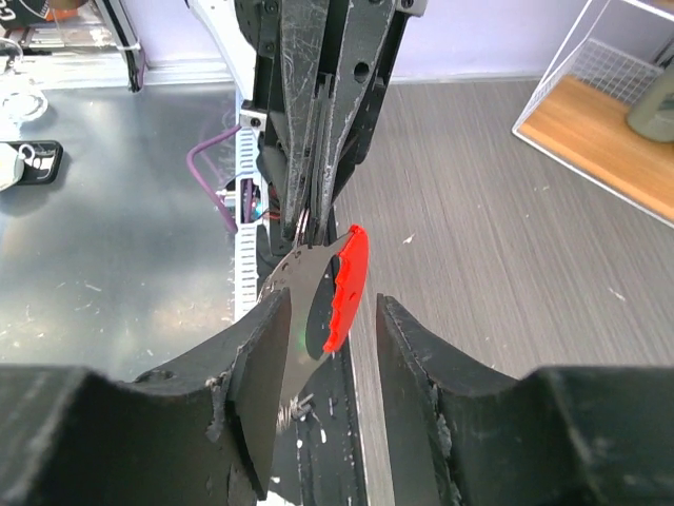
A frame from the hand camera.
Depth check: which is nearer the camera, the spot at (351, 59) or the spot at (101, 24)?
the spot at (351, 59)

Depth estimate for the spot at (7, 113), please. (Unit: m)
approximately 0.657 m

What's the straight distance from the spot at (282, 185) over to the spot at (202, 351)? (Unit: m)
approximately 0.144 m

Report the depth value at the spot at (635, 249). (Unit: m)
approximately 0.589 m

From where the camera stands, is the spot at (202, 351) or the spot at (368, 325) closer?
the spot at (202, 351)

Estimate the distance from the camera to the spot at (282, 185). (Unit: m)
approximately 0.221 m

